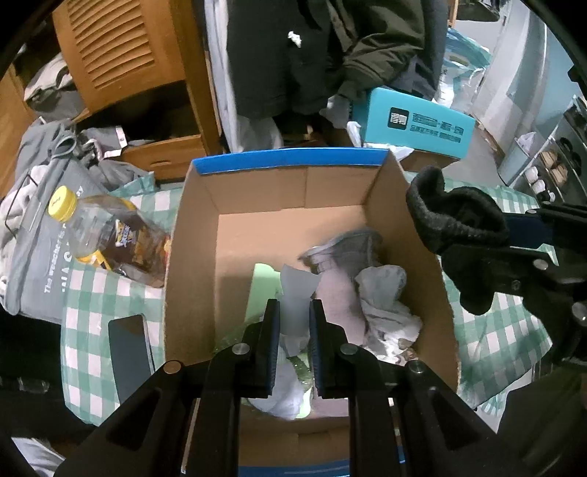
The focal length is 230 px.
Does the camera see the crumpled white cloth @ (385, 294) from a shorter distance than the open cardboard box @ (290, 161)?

yes

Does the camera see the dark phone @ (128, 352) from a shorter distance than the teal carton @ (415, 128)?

yes

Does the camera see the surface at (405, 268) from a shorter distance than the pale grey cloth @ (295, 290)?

no

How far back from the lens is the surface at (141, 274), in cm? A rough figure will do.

21 centimeters

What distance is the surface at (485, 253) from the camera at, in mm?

68 millimeters

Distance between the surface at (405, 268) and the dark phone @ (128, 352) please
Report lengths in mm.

367 millimeters

